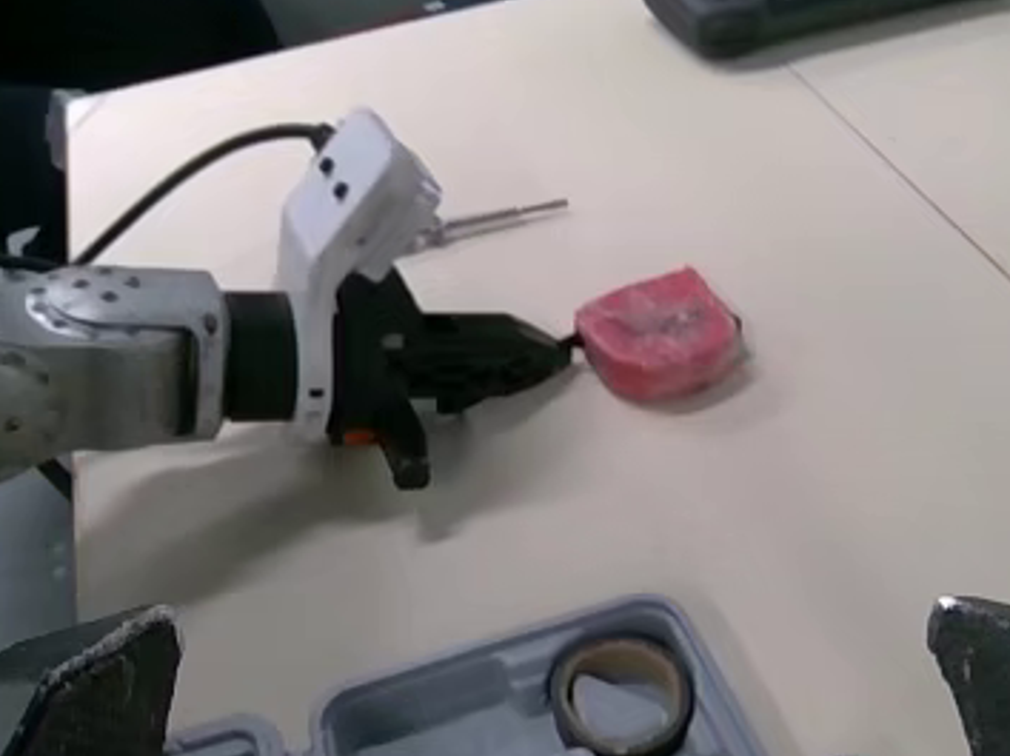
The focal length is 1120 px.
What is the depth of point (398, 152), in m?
0.367
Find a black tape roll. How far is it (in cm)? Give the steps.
Location: (614, 660)
Edge pixels: (554, 666), (686, 728)
Apparent size = √((686 - 554)² + (728 - 666)²) = 146 px
Real size ≈ 4.4 cm
Depth = focal length × real size / apparent size = 1120 × 4.4 / 146 = 33.8 cm
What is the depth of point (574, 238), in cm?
52.3
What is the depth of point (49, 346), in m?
0.365
